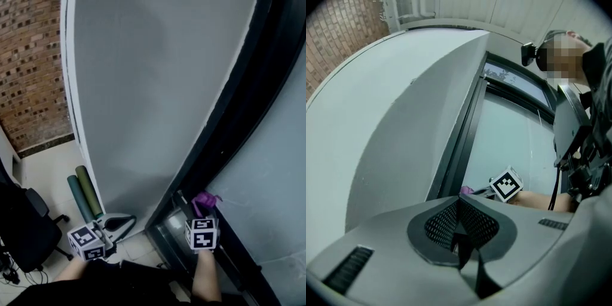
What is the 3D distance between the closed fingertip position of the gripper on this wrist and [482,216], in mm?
44

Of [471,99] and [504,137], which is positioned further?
[504,137]

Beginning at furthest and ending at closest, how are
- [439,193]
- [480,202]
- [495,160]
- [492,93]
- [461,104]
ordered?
[492,93] → [495,160] → [461,104] → [439,193] → [480,202]

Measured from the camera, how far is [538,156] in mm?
482

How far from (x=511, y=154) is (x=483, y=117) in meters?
0.271

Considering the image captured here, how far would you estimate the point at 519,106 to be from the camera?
0.608 m

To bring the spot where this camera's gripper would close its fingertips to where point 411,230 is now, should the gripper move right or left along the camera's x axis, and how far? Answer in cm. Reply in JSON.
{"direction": "left", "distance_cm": 3.8}

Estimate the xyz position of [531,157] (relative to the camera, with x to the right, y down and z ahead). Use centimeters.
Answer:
(44.3, 2.8, 47.0)

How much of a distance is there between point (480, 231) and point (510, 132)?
568 mm

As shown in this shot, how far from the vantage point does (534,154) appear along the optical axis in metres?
0.480

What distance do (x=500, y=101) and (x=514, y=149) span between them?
39.4 centimetres

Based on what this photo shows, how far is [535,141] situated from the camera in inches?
20.27

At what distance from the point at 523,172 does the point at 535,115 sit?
0.556m

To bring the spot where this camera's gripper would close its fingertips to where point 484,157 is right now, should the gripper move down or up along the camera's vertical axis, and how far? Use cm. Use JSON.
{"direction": "up", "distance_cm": 3.1}

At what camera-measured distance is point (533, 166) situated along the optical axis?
0.453m

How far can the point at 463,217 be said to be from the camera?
0.309 feet

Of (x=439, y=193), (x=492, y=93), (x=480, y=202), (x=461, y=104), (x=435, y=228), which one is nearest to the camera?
(x=435, y=228)

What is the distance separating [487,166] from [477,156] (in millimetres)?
68

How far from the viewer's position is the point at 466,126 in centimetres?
38.2

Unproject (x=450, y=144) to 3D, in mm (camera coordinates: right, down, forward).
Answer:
(-30, -30, 332)

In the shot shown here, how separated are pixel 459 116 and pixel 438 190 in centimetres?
30.7

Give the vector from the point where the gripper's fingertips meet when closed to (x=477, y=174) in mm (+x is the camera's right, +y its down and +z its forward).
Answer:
(76, 47, 292)

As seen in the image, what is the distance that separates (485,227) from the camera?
63mm

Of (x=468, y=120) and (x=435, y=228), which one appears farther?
(x=468, y=120)

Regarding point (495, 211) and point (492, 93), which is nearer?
point (495, 211)

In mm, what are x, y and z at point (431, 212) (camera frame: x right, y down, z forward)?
(-23, 51, 67)

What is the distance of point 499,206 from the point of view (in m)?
0.078
